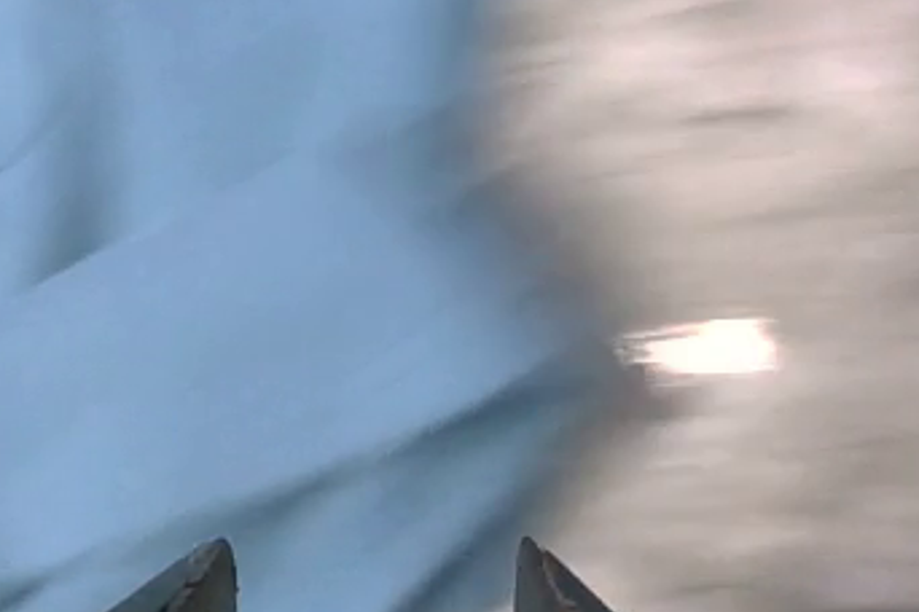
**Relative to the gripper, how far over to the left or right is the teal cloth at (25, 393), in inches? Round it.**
About 3 inches left, I think.

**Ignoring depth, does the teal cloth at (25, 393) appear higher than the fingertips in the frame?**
Yes.

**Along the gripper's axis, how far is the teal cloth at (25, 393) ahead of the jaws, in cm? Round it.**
I'd say 8 centimetres.

